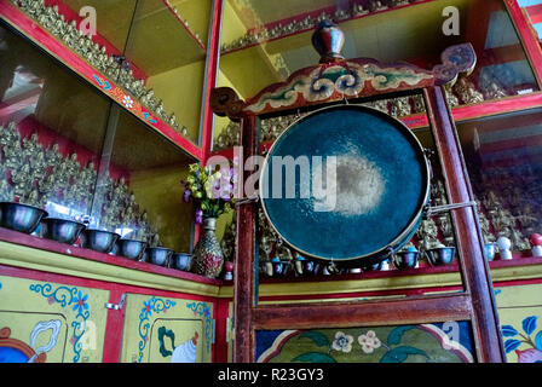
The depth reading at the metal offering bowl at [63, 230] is 1193 millimetres.
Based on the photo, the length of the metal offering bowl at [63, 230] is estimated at 108 millimetres.
